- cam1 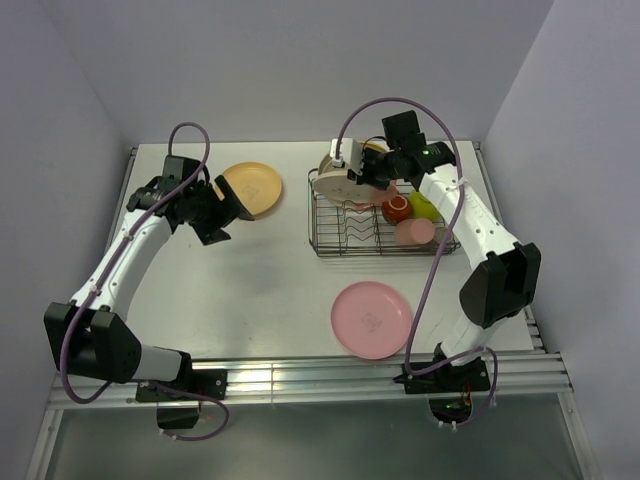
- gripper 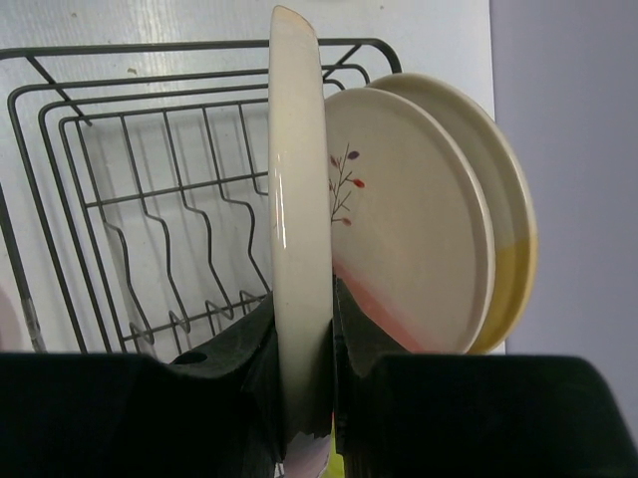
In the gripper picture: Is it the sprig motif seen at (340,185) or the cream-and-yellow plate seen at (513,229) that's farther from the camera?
the sprig motif
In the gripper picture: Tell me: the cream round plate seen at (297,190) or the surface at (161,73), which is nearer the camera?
the cream round plate seen at (297,190)
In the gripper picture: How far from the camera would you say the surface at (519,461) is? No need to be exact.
0.03 m
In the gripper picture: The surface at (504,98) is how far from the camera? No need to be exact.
0.46 m
